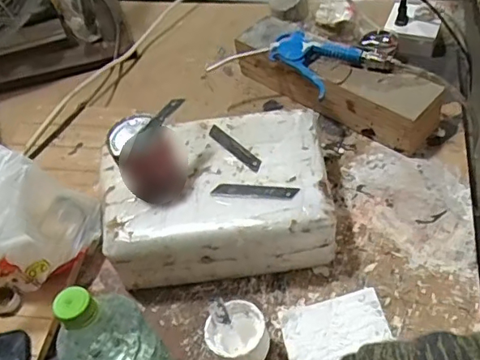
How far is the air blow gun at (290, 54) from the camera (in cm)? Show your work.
Edges: (206, 70), (394, 64)
Actual size: about 27.7 cm
Size in the image = sqrt((394 - 206)^2 + (70 - 64)^2) = 188 px
Focal length: about 520 px
Distance = focal length * actual size / size in the image = 520 * 27.7 / 188 = 76.6 cm
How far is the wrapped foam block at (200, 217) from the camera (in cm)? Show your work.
Edges: (102, 213), (329, 185)
Actual size: about 29.0 cm
Size in the image = sqrt((329 - 102)^2 + (213 - 185)^2) = 229 px
Distance = focal length * actual size / size in the image = 520 * 29.0 / 229 = 65.9 cm
